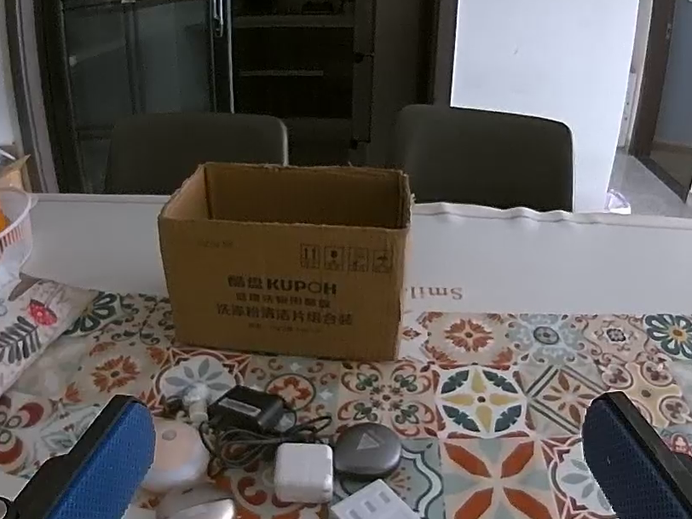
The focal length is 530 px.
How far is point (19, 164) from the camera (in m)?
1.655
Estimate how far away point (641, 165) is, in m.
3.392
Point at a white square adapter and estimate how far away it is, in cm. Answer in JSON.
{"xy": [304, 467], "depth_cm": 37.7}
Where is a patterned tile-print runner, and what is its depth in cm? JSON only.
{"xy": [484, 398], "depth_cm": 48.8}
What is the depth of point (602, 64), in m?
1.516
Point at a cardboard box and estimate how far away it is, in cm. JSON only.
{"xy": [280, 259], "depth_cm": 46.6}
